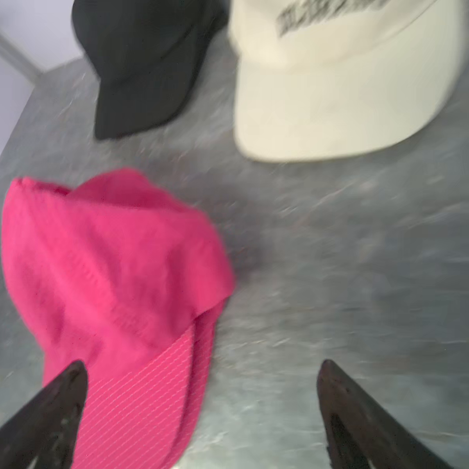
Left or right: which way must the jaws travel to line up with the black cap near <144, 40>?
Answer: Left.
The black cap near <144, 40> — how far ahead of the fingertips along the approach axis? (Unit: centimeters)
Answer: Approx. 31.2 centimeters.
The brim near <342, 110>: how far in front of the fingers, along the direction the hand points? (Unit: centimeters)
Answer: Approx. 16.7 centimeters.
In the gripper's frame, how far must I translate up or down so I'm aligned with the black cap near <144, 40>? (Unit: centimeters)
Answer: Up by 13.5 centimeters.
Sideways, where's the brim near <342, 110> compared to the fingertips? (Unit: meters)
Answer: Right by 0.113 meters.
